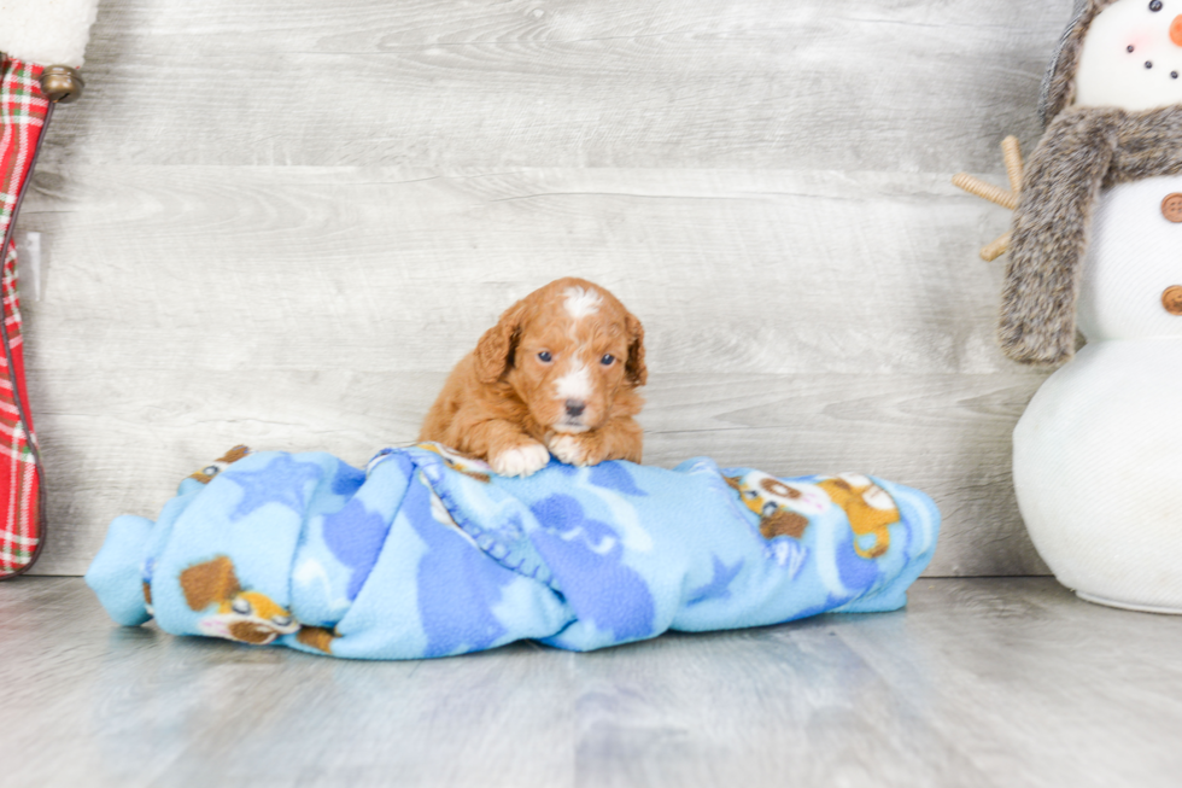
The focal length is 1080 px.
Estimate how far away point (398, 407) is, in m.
0.823
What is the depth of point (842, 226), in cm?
84.7
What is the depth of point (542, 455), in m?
0.664
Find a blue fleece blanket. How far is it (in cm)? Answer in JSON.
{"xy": [502, 553], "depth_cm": 62.9}
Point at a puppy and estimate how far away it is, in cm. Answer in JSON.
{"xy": [549, 385], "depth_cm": 65.0}
